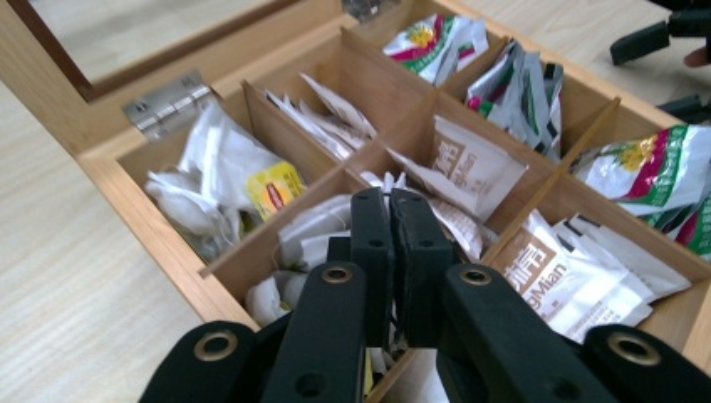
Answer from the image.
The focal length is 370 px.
### Suppose someone pokes the metal hinge so it slides left in the picture; does it go away from the centre or toward the centre of the frame?
1. toward the centre 2. away from the centre
2.

### Sweeping sideways from the photo's centre, which direction gets you to the edge without ever passing the metal hinge, left or right?
1. right 2. left
1.

